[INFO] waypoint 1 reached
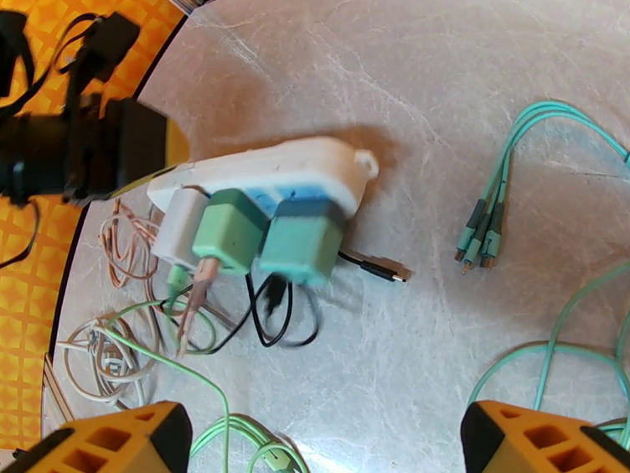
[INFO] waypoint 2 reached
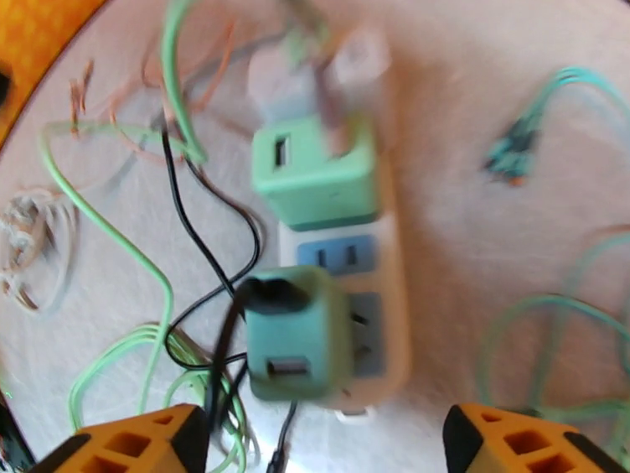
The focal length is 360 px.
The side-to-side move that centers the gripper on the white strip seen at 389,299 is 0.9 inches to the right.
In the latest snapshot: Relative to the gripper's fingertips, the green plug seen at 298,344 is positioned 0.4 inches to the left, 0.7 inches up and 0.4 inches forward.
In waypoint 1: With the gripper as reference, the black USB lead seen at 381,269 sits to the right.
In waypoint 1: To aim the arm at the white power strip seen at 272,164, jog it 1.4 inches to the left and 1.1 inches up.
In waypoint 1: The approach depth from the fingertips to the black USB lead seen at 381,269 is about 4.7 inches.
